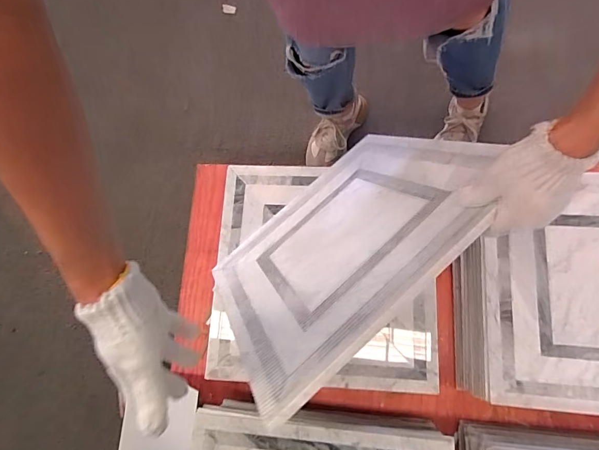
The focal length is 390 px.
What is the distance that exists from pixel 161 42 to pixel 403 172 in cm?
89.8

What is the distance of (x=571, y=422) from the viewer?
0.721 metres

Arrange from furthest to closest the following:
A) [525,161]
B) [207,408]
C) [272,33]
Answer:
[272,33]
[207,408]
[525,161]

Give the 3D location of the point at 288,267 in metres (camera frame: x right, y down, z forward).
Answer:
(-0.016, 0.064, 0.578)

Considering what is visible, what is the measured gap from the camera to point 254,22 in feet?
3.798

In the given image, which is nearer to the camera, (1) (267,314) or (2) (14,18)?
(2) (14,18)

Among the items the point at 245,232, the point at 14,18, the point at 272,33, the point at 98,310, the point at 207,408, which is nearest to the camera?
the point at 14,18

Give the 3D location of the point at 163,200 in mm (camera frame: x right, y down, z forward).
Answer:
(-355, -65, 1010)

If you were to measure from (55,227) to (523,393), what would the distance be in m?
0.687

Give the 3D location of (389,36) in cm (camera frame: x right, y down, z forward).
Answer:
(13.6, -28.4, 58.2)

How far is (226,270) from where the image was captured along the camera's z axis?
68.0cm

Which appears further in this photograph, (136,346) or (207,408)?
(207,408)

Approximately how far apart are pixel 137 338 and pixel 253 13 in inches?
43.90

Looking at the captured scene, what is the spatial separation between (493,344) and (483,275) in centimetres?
11.5

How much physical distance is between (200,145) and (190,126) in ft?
0.224

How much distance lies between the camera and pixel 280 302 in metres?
0.517

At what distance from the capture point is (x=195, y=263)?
85.3cm

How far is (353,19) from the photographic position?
53.9cm

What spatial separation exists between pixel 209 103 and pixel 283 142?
0.266 meters

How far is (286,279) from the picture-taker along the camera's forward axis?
1.807ft

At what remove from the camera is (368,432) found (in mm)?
591

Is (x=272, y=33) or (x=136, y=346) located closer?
(x=136, y=346)

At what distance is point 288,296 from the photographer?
0.514 meters
